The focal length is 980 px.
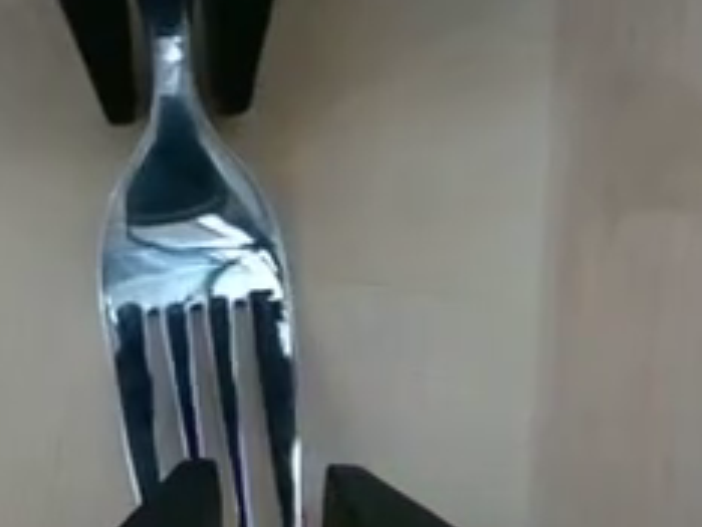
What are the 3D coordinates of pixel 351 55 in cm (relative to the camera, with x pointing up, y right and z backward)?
(2.8, -0.1, -13.9)

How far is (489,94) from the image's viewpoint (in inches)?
5.52

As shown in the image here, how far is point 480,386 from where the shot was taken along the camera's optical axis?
12.6 centimetres

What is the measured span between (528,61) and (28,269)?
74 mm

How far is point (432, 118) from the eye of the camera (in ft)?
0.451

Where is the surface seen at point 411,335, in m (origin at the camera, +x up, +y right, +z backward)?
(-0.009, 0.007, -0.127)

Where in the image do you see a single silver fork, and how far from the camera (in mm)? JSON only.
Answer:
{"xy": [188, 266], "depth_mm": 118}

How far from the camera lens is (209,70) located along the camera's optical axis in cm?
12.5

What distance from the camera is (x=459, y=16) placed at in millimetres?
144

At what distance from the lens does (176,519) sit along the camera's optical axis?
8.6 cm

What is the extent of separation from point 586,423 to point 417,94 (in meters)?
0.049

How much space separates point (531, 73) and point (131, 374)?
6.9 centimetres

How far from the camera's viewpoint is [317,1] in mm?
141

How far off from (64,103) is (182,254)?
3.0 cm

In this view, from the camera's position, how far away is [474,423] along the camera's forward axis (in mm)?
124
